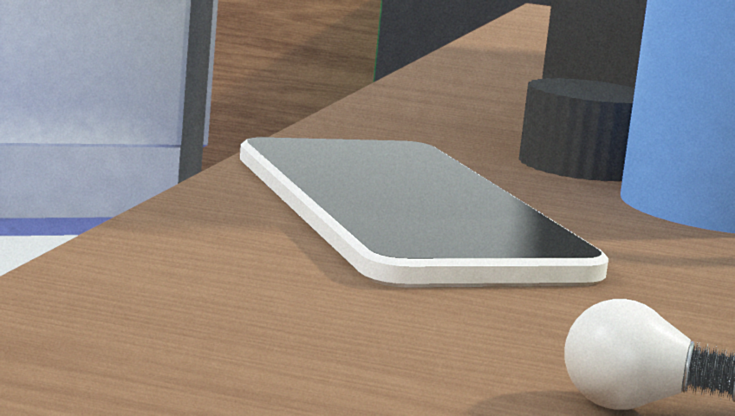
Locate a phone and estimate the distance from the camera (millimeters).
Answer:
(419,216), 471 millimeters

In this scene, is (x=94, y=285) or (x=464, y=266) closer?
(x=94, y=285)

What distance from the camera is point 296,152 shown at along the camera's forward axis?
0.542 metres

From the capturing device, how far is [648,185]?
0.538 m

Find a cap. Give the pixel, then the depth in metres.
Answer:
(576, 128), 0.581 metres

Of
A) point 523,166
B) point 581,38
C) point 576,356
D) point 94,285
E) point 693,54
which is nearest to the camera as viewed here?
point 576,356

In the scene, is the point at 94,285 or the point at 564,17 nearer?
the point at 94,285

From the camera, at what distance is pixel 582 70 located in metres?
0.696

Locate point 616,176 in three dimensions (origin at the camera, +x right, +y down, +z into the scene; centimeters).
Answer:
(9.4, -1.2, 58.5)

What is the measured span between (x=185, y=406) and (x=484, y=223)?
0.166 m

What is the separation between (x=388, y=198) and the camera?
0.489m

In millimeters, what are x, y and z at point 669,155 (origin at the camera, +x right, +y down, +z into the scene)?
(103, -18, 529)

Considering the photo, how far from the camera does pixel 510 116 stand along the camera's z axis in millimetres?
700

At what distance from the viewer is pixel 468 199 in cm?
49.8

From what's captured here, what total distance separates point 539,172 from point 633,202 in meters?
0.053

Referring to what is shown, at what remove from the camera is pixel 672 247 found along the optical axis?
1.630 feet

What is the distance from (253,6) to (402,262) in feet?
8.612

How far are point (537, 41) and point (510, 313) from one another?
0.576 m

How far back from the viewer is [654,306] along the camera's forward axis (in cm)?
43.1
